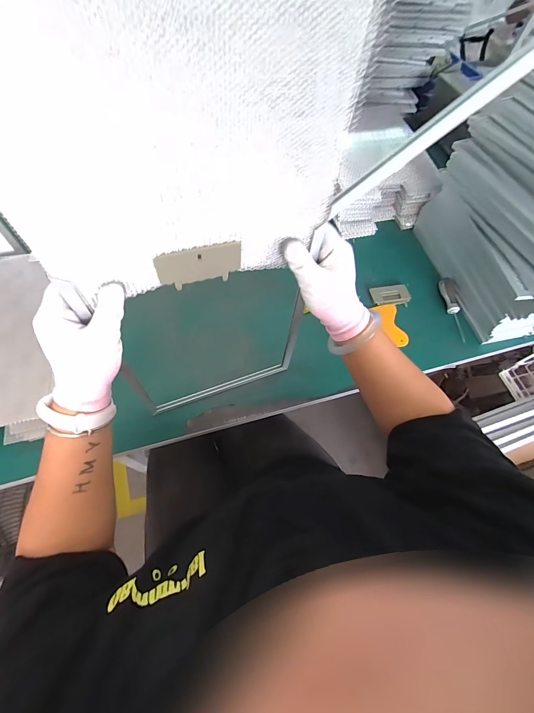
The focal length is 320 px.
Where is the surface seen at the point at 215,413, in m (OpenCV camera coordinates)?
(-0.092, 0.101, 0.567)

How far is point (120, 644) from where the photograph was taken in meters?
0.228

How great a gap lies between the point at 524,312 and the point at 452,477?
418 millimetres

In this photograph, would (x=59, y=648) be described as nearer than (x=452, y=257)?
Yes

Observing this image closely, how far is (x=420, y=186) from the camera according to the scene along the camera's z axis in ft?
2.514

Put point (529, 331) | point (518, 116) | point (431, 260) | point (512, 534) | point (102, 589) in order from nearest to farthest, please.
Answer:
point (512, 534)
point (102, 589)
point (518, 116)
point (529, 331)
point (431, 260)

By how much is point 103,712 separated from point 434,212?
2.840ft

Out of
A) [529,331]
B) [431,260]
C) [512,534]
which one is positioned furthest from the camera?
[431,260]

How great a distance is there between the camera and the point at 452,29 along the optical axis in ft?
2.830

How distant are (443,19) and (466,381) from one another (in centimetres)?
107.0

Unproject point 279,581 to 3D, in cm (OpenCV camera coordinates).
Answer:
(1.0, 17.9, 25.3)

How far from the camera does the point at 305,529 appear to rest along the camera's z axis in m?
0.294

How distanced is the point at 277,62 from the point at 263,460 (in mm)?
776

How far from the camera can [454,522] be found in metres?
0.250

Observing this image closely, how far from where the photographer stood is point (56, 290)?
0.905 ft

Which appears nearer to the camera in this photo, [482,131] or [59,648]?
[59,648]

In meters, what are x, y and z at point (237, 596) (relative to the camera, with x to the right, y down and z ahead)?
(-0.023, 0.188, 0.250)

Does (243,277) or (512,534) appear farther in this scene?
(243,277)

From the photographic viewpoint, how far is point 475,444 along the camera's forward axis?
341 mm

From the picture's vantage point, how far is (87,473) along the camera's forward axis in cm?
33.8

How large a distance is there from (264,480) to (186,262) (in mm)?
412

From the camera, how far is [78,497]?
336 millimetres

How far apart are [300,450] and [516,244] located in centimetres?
54.2
